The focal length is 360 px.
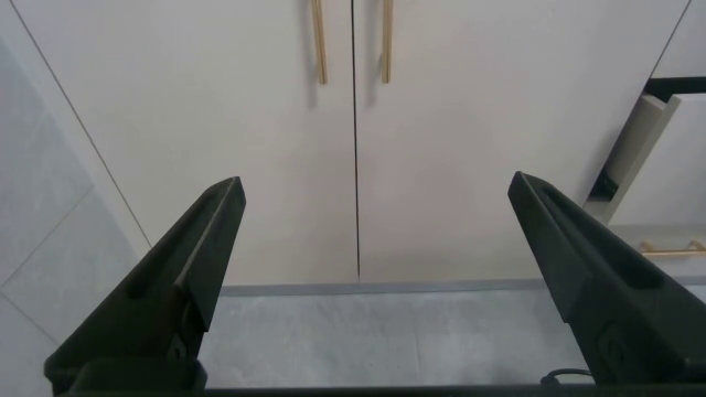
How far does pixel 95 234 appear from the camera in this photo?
599 millimetres

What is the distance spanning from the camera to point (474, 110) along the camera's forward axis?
52.5 cm

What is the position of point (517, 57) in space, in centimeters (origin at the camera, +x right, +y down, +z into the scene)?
(22.4, -19.9, 47.4)

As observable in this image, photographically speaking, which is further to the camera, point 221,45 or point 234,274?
point 234,274

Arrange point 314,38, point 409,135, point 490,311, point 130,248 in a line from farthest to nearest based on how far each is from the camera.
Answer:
point 490,311 → point 130,248 → point 409,135 → point 314,38

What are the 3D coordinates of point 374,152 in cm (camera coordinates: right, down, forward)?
(3.6, -8.3, 57.0)

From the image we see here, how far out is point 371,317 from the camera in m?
0.824

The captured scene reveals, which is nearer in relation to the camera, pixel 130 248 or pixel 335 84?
pixel 335 84

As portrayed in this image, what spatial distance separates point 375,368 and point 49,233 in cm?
62.5

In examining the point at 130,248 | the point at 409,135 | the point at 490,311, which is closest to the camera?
the point at 409,135

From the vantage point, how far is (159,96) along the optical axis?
498 mm

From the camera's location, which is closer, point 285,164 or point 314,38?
point 314,38

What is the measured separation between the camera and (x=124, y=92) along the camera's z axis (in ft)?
1.616

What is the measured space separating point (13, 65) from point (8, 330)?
0.345 meters

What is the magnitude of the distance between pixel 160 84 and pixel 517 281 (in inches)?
32.99

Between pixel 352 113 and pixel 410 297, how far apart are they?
510 millimetres

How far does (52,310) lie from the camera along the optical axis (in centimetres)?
51.4

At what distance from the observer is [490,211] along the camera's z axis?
66.0cm

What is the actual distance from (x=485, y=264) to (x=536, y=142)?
301 millimetres

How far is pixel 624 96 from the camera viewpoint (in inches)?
20.16

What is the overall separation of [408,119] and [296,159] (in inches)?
7.39

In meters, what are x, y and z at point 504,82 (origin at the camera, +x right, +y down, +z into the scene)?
(0.215, -0.173, 0.497)

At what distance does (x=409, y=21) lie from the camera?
44.2cm
